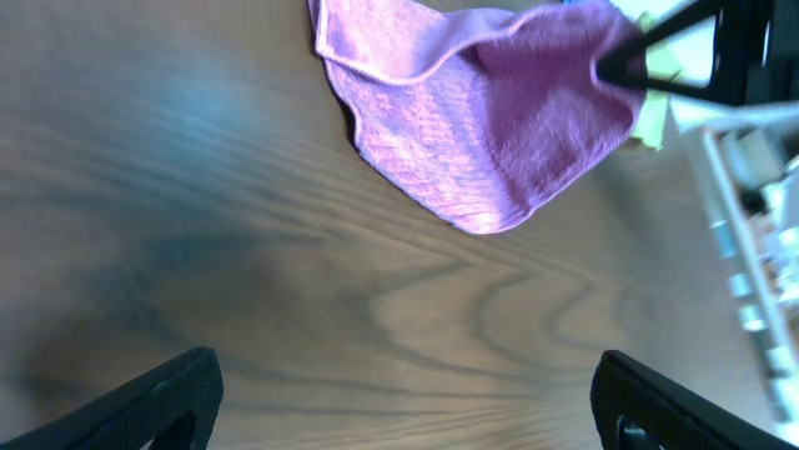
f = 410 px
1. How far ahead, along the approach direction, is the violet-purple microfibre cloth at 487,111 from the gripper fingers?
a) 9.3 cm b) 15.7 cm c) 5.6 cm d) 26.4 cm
d
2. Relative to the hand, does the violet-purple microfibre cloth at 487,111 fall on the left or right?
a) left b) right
b
